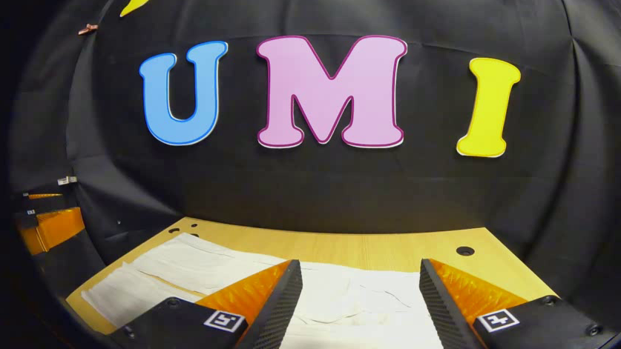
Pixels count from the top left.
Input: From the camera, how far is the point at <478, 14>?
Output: approx. 35.7 cm
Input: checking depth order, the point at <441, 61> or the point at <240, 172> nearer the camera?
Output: the point at <441, 61>
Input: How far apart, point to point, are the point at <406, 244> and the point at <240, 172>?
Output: approx. 49.5 cm
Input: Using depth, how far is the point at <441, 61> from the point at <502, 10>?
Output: approx. 31.2 cm
